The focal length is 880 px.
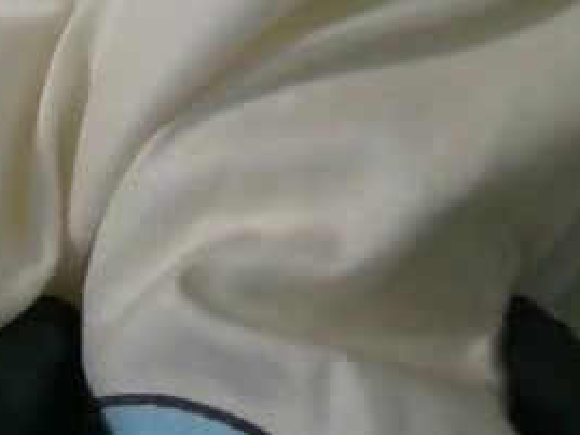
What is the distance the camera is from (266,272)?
78 millimetres

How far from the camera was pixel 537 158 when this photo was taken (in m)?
0.081

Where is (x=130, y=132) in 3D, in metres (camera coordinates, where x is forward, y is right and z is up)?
(0.086, -0.016, 0.008)

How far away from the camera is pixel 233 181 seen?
0.268 feet

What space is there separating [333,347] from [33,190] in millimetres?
40

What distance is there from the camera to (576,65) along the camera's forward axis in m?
0.081

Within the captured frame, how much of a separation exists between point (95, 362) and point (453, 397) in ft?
0.108

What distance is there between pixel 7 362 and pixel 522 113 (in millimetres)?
53

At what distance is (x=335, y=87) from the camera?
8.2cm

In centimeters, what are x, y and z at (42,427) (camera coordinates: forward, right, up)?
(8.0, -2.3, -1.9)

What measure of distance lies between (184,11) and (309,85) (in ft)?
0.045

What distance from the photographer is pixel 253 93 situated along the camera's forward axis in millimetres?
83

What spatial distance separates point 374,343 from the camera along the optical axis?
79 millimetres

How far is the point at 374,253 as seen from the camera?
77 millimetres

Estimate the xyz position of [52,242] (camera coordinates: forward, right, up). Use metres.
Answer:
(0.094, -0.026, -0.003)

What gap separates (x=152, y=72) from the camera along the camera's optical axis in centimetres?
8.4

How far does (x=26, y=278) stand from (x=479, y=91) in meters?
0.050
